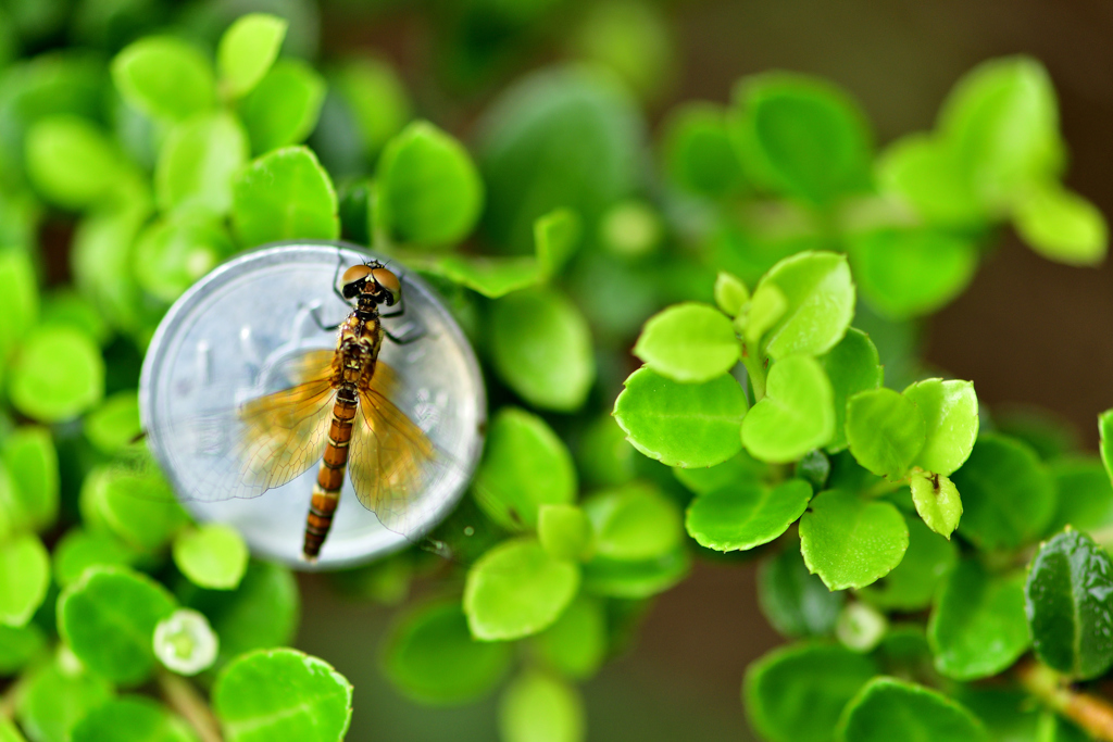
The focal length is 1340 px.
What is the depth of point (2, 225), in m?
0.09
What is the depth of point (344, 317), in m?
0.07
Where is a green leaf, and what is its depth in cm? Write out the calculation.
Pixel: (558, 151)
Opposite edges: (484, 225), (622, 89)
Apparent span = √((622 − 484)² + (225 − 89)²) = 194 px
Actual span ≈ 1.3 cm
Distance = focal length × actual span / apparent span = 1340 × 1.3 / 194 = 9.0 cm
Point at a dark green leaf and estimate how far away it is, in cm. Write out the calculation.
Pixel: (801, 137)
Opposite edges: (735, 90), (868, 183)
Apparent span = √((868 − 735)² + (183 − 90)²) = 162 px
Actual span ≈ 1.1 cm
Distance = focal length × actual span / apparent span = 1340 × 1.1 / 162 = 9.1 cm
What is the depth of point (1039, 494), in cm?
7.3
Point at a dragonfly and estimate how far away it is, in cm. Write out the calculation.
Pixel: (336, 423)
Opposite edges: (303, 558), (391, 272)
Apparent span = √((391 − 303)² + (558 − 272)²) = 299 px
Actual span ≈ 1.7 cm
Distance = focal length × actual span / apparent span = 1340 × 1.7 / 299 = 7.6 cm
